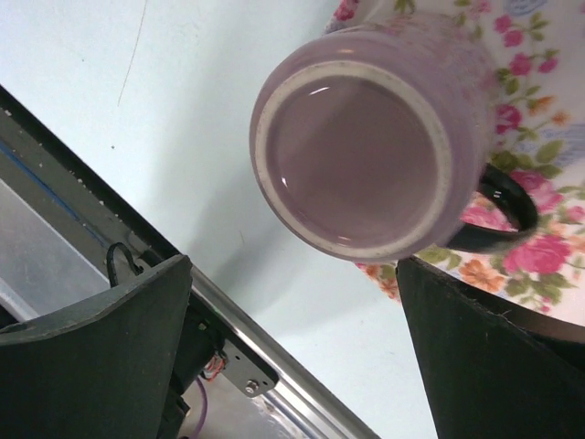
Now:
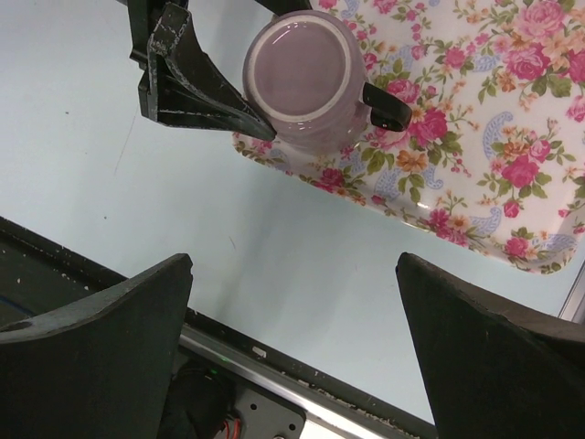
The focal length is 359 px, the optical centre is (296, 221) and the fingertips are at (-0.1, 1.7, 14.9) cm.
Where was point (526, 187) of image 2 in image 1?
out of view
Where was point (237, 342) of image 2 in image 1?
[232, 306]
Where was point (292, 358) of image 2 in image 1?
[273, 340]
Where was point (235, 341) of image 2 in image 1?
[230, 305]
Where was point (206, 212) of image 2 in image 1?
[217, 194]
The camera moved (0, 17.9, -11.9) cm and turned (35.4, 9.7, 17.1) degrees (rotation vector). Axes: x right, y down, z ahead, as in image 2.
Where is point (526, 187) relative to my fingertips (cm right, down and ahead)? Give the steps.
In image 1: out of view, so can't triangulate
Estimated depth ≈ 28.4 cm
Right of the camera ≈ 18.4 cm
Down from the camera ≈ -2.7 cm
Offset = (right, down, depth) − fingertips = (18.4, -2.7, 28.4) − (-0.1, 1.7, 14.9) = (18.5, -4.4, 13.5) cm
Would closing now pinch that exact spot? no
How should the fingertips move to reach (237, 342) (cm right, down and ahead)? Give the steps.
In image 1: (232, 306)
Lens distortion: small
With the camera's turn undone = (232, 306) rotated by (-35.4, -9.7, -17.1) degrees = (206, 685)
Disparity in y = 685 − 342 = 343 px
Pixels from centre = 685 − 221 = 464 px
Depth = (focal length × move down − pixels from centre × move ahead) / disparity = (359 × 17.9 − 464 × (-11.9)) / 343 = (6426.1 − (-5521.6)) / 343 = 11947.7 / 343 = 34.8 cm
Right of the camera = (x − centre x) × depth / focal length = (237 − 296) × 34.8 / 359 = -5.7 cm
Down from the camera = (y − centre y) × depth / focal length = (342 − 221) × 34.8 / 359 = 11.7 cm
Offset = (right, down, depth) − fingertips = (-5.7, 11.7, 34.8) − (-0.1, 1.7, 14.9) = (-5.6, 10.0, 19.9) cm
Would closing now pinch that exact spot? no
